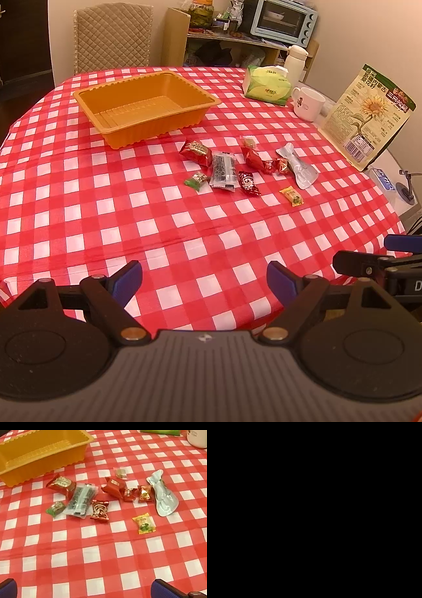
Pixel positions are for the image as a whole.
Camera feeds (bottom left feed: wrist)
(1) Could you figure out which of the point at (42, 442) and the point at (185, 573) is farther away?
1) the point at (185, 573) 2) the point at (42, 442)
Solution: 2)
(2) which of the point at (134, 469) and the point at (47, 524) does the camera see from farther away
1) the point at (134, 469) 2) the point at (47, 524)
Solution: 1)
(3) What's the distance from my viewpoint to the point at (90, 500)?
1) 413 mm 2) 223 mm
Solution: 1)
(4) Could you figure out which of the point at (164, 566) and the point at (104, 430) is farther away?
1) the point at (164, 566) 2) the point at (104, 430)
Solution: 2)
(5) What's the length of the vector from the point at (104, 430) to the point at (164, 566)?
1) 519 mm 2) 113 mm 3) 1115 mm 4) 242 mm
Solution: 1)
